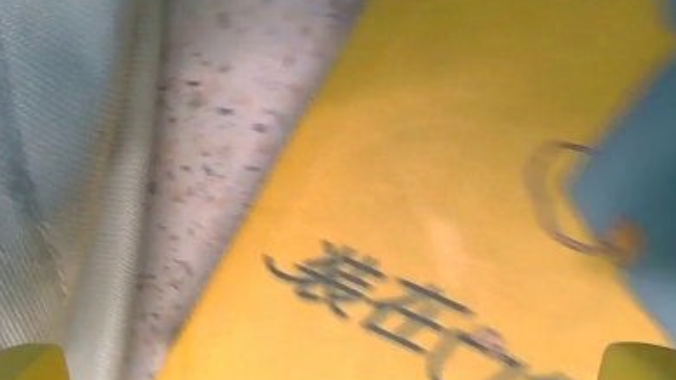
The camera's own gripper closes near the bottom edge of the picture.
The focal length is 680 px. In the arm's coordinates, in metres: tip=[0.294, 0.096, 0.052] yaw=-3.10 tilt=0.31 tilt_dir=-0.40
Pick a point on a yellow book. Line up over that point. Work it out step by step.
Yellow book: pixel (385, 356)
Going straight down, the gripper lands at: (379, 265)
Offset right in the picture ≈ 0.001 m
Offset up in the picture ≈ -0.019 m
Picture right, in the arm's axes = (cos(yaw), sin(yaw)) = (cos(-3.10), sin(-3.10)) = (-0.999, -0.042)
Picture up, in the arm's axes = (-sin(yaw), cos(yaw)) = (0.042, -0.999)
Move = offset right · picture right + offset up · picture up = 0.001 · (-0.999, -0.042) + (-0.019) · (0.042, -0.999) = (-0.002, 0.019) m
New position = tip + move = (0.294, 0.096) + (-0.002, 0.019) = (0.292, 0.115) m
Distance to move = √((-0.002)² + 0.019²) = 0.019 m
Already lined up (within 0.02 m)? 0.019 < 0.02, so yes
